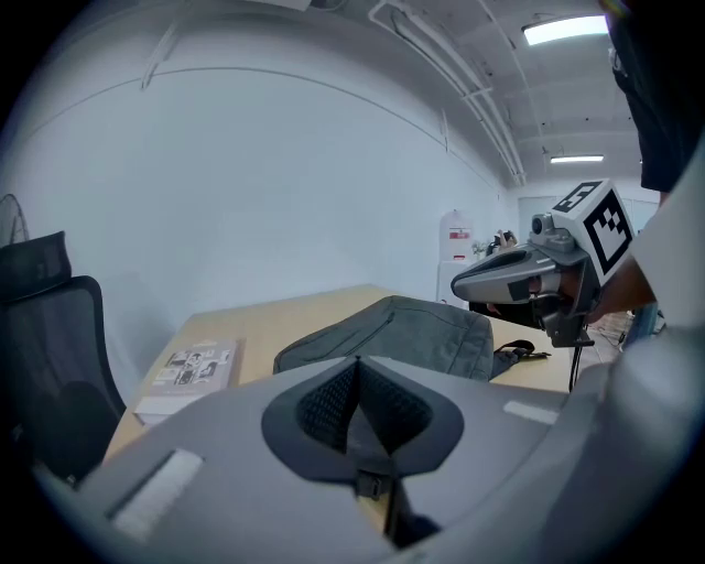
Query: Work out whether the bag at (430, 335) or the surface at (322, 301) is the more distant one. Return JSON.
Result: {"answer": "surface at (322, 301)"}
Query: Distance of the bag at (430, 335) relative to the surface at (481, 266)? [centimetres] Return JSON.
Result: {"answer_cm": 22.9}
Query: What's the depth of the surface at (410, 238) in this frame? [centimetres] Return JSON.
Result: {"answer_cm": 121.3}
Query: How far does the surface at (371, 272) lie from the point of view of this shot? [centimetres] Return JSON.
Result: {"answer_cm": 107.0}
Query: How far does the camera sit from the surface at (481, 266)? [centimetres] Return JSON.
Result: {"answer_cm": 17.1}
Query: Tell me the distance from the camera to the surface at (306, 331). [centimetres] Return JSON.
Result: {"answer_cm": 48.8}
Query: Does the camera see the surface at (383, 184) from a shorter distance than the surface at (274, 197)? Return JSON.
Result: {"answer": false}
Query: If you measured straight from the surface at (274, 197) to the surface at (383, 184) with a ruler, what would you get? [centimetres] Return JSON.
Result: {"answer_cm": 69.4}
